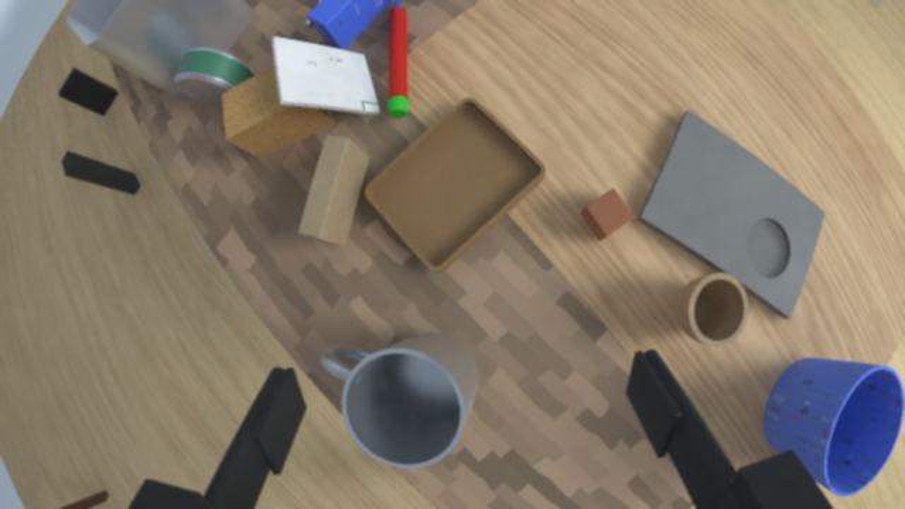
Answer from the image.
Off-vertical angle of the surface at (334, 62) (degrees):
36 degrees
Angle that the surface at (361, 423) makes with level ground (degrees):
90 degrees
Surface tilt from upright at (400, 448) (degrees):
0 degrees
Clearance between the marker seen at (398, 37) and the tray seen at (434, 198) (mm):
28 millimeters
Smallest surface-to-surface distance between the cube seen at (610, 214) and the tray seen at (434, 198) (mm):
41 millimeters
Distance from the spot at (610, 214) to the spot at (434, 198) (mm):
142 millimeters
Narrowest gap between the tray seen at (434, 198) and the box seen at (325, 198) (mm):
11 millimeters
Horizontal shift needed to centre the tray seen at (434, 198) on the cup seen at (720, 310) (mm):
229 millimeters
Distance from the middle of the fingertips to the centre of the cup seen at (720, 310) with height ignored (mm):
170 millimeters
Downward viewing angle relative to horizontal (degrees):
80 degrees
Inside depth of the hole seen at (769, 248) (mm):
6 millimeters
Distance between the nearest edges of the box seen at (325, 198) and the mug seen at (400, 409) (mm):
81 millimeters
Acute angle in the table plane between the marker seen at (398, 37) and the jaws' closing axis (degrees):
90 degrees
